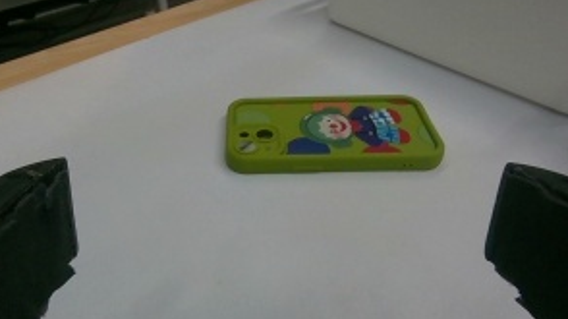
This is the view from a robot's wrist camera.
Operator: How far back from the lens is the phone, in m?
Robot: 0.301 m
